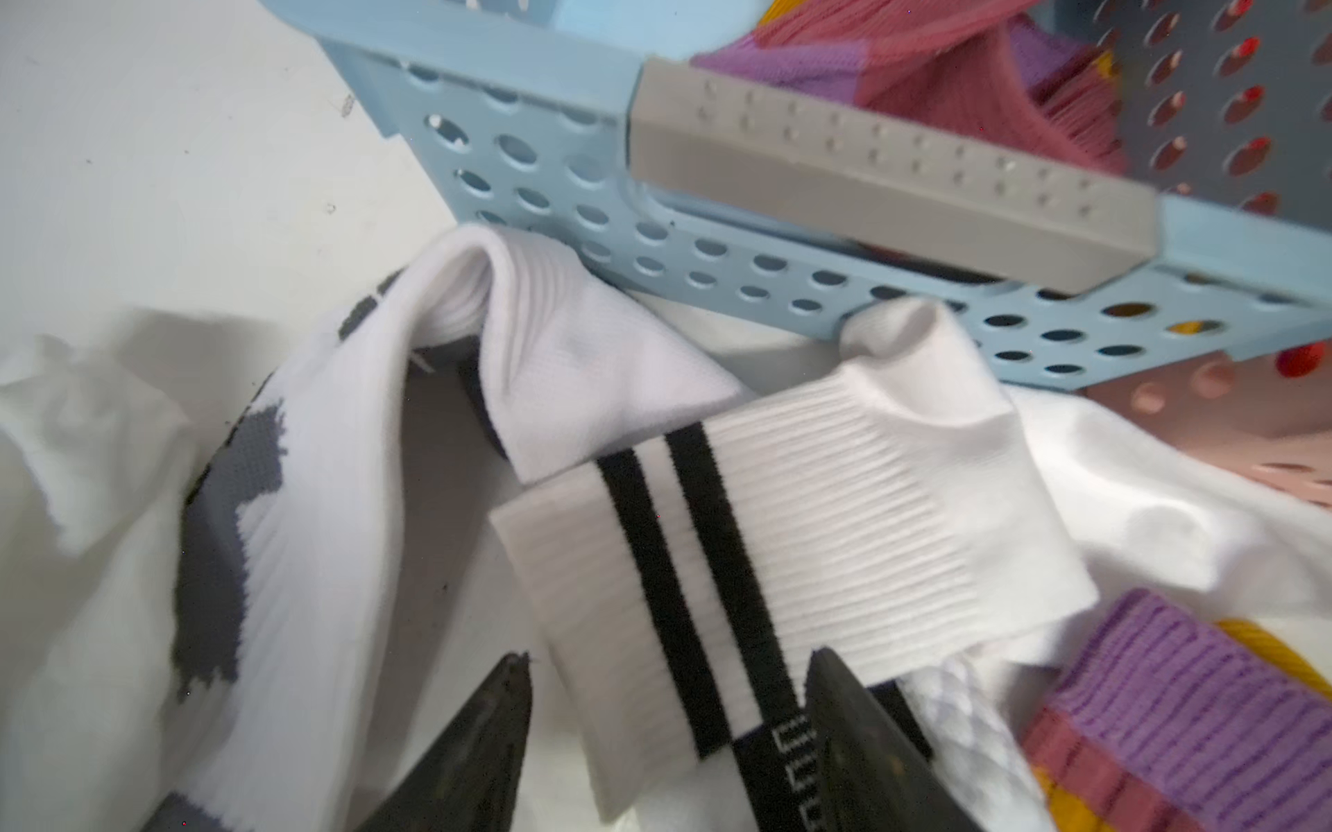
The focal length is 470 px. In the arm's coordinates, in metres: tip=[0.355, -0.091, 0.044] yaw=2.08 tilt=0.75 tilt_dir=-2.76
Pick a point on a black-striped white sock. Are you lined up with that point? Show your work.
Black-striped white sock: at (829, 519)
Spot straight below the gripper: (656, 655)
Error right in the picture ≈ 0.043 m
Error up in the picture ≈ 0.029 m
Picture right, in the arm's axes = (cos(yaw), sin(yaw)) = (cos(2.08), sin(2.08)) = (-0.487, 0.873)
Picture up, in the arm's axes = (-sin(yaw), cos(yaw)) = (-0.873, -0.487)
Move = error right * picture right + error up * picture up = 0.043 * (-0.487, 0.873) + 0.029 * (-0.873, -0.487) = (-0.046, 0.023) m
Goal = tip + move = (0.355, -0.091) + (-0.046, 0.023) = (0.309, -0.068) m
Length of the move = sqrt((-0.046)^2 + 0.023^2) = 0.051 m
Lined up (within 0.02 m)? 0.051 >= 0.02, so no
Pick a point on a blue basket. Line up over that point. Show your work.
Blue basket: at (549, 179)
Spot straight below the gripper: (656, 655)
Error right in the picture ≈ -0.027 m
Error up in the picture ≈ 0.095 m
Picture right, in the arm's axes = (cos(yaw), sin(yaw)) = (cos(2.08), sin(2.08)) = (-0.487, 0.873)
Picture up, in the arm's axes = (-sin(yaw), cos(yaw)) = (-0.873, -0.487)
Move = error right * picture right + error up * picture up = -0.027 * (-0.487, 0.873) + 0.095 * (-0.873, -0.487) = (-0.070, -0.070) m
Goal = tip + move = (0.355, -0.091) + (-0.070, -0.070) = (0.285, -0.161) m
Length of the move = sqrt((-0.070)^2 + (-0.070)^2) = 0.099 m
Lined up to begin with (within 0.02 m)? 0.099 >= 0.02, so no
